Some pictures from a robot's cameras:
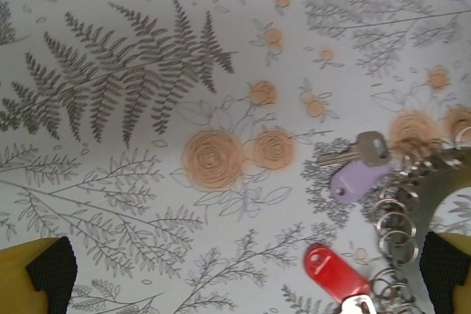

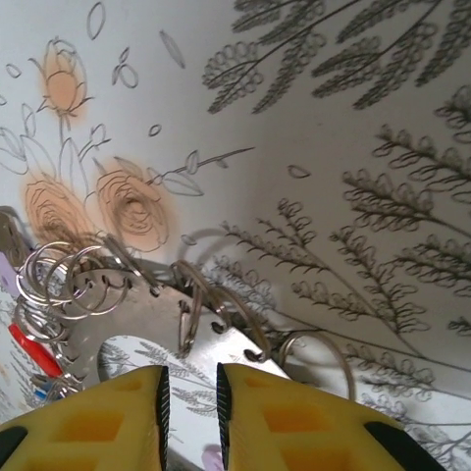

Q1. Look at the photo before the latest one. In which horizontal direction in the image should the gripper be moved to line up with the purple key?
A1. Right

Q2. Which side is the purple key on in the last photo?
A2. Left

